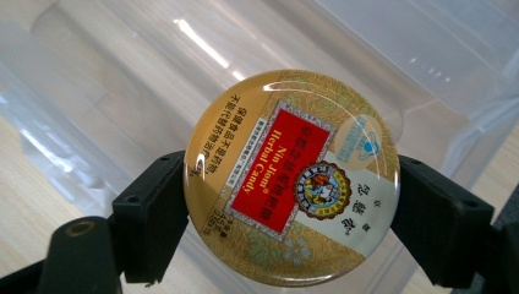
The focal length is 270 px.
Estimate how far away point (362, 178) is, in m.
0.08
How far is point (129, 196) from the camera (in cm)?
6.8
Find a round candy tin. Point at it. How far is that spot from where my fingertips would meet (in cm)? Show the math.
Where the fingertips would meet: at (279, 167), depth ≈ 11.2 cm
Round candy tin: at (290, 172), depth ≈ 8.2 cm
Forward = object depth - fingertip depth = 8.2 - 11.2 = -3.0 cm
Right of the fingertips ≈ 0.1 cm
Down from the fingertips ≈ -0.1 cm
Distance = √(forward² + right² + down²) = √((-3.0)² + 0.1² + (-0.1)²) = 3.0 cm
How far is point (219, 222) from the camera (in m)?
0.08
